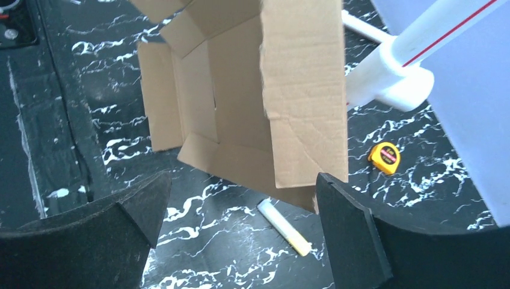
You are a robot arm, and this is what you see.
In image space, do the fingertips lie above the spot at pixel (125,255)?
Yes.

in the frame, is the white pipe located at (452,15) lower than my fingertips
No.

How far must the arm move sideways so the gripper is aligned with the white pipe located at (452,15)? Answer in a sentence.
The left-right offset of the white pipe located at (452,15) with respect to the end effector is 12.3 cm to the right.

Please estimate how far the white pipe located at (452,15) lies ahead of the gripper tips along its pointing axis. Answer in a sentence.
Projected onto the approach axis, the distance from the fingertips to the white pipe located at (452,15) comes to 7.1 cm.

